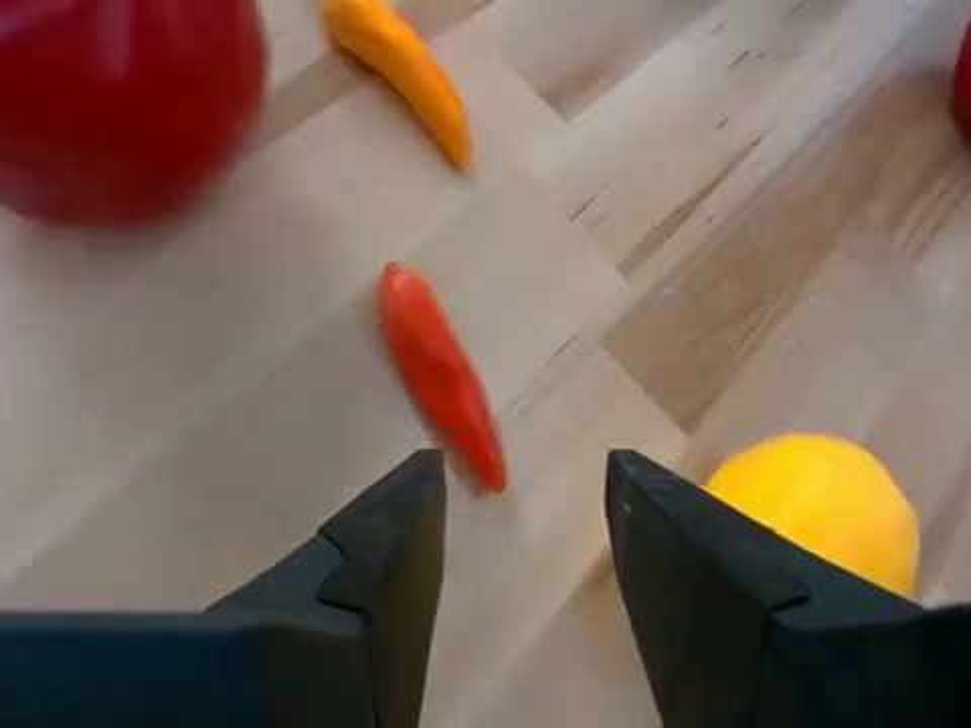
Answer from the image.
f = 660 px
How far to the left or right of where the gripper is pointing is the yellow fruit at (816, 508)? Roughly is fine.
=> 6 cm to the right to line up with the yellow fruit at (816, 508).
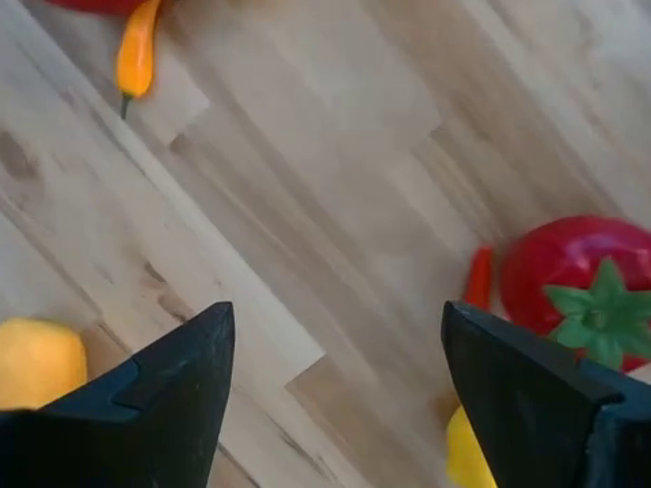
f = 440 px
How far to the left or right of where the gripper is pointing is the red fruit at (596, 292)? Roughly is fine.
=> 10 cm to the right to line up with the red fruit at (596, 292).
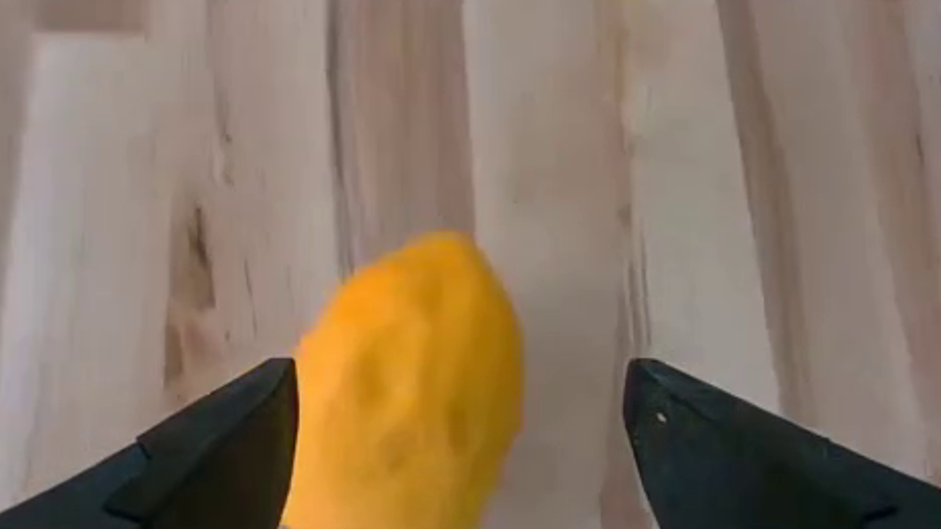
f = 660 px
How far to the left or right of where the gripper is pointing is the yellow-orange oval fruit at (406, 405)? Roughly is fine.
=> 1 cm to the left to line up with the yellow-orange oval fruit at (406, 405).
